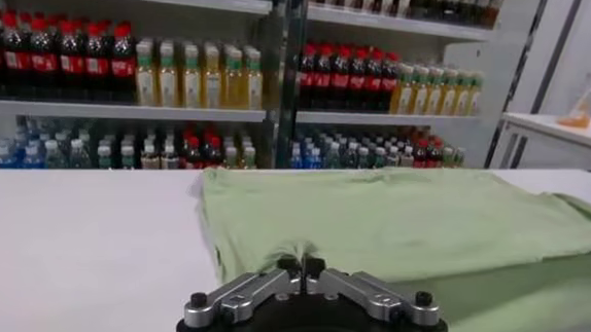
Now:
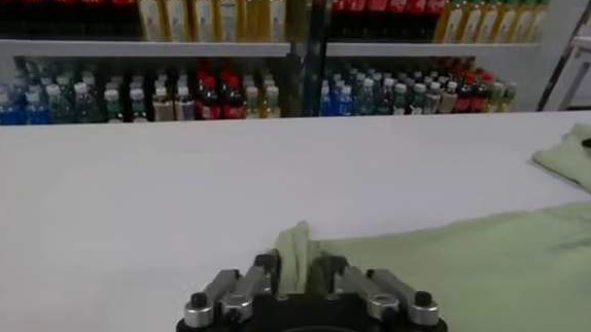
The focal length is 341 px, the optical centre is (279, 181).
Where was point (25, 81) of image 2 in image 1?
[24, 136]
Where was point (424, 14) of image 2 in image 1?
[380, 91]
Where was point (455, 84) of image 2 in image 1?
[411, 149]
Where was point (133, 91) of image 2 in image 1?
[124, 148]
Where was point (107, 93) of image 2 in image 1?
[100, 148]
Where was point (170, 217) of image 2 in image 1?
[156, 233]
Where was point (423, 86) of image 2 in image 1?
[383, 150]
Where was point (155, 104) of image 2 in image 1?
[143, 159]
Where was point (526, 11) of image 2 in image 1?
[464, 91]
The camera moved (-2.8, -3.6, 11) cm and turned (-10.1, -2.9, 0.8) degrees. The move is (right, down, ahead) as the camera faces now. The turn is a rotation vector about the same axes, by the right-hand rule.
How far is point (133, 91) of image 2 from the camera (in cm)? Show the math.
Match in image 1: (124, 148)
Lens distortion: small
With the camera's turn undone = (124, 148) rotated by (10.1, 2.9, -0.8) degrees = (139, 89)
Shift in x = 139 - 133 = 6 px, too small to triangulate
Estimated depth ≈ 104.5 cm
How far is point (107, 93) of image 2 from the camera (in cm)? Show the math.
Match in image 1: (100, 148)
Lens distortion: small
With the camera's turn undone = (100, 148) rotated by (10.1, 2.9, -0.8) degrees = (115, 90)
Shift in x = 115 - 107 = 8 px, too small to triangulate
Estimated depth ≈ 102.1 cm
